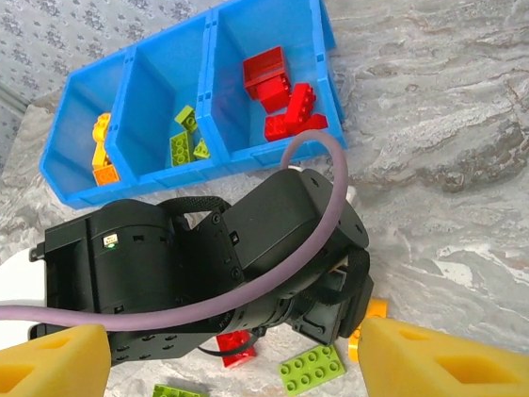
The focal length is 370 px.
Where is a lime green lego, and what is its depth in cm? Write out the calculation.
Location: (316, 367)
Endpoints: (283, 382), (338, 356)
Span in the image = sqrt((338 - 283)**2 + (382 - 356)**2) = 61 px
Physical span ~ 6.2 cm
Depth = focal length * physical span / span in the image = 370 * 6.2 / 61 = 37.6 cm
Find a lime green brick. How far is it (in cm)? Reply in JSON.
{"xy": [184, 118], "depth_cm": 58.2}
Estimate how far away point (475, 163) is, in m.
0.385
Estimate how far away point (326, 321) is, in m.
0.285
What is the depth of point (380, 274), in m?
0.383
